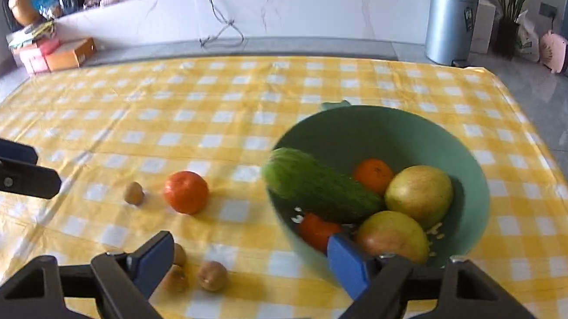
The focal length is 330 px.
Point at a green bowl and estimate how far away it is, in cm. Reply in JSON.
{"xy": [345, 135], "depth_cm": 33.6}
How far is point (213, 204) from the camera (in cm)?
35.7
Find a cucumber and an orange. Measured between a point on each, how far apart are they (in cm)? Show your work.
Cucumber: at (294, 176), depth ≈ 20.6 cm
Orange: at (185, 188), depth ≈ 32.9 cm
Offset across the image ≈ 9.6 cm
Depth offset = 32.9 - 20.6 = 12.3 cm
Distance = √(offset across the image² + depth offset²) = √(9.6² + 12.3²) = 15.6 cm
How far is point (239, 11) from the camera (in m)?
1.681
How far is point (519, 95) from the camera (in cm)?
117.8
